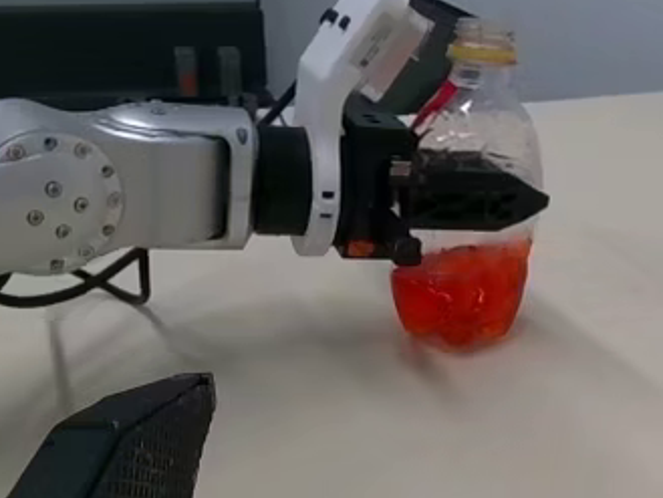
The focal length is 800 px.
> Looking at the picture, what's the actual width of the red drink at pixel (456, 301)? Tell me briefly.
The width across the red drink at pixel (456, 301) works out to 6.3 centimetres.
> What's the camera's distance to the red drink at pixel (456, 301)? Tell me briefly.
In camera coordinates, the red drink at pixel (456, 301) has a depth of 39.0 centimetres.
